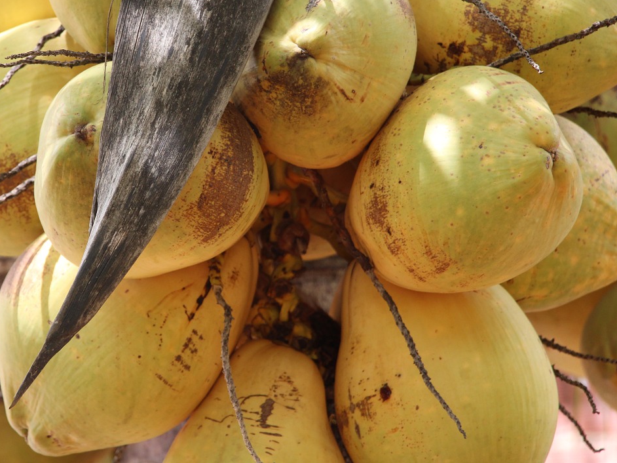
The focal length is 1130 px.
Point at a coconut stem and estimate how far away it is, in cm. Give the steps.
Pixel: (382, 291)
Edges: (308, 170), (464, 437)
Size in pixels = sqrt((464 - 308)^2 + (437 - 170)^2) = 309 px
Physical size: about 25.4 cm
Distance from the camera = focal length * physical size / size in pixels = 1130 * 25.4 / 309 = 92.9 cm
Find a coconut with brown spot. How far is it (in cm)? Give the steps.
Pixel: (117, 349)
Edges: (2, 389), (251, 298)
Size in pixels = sqrt((251 - 2)^2 + (389 - 298)^2) = 265 px
Physical size: about 22.2 cm
Distance from the camera = focal length * physical size / size in pixels = 1130 * 22.2 / 265 = 94.7 cm
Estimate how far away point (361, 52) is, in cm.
84.6
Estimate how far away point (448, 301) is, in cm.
94.6
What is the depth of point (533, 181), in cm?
82.9
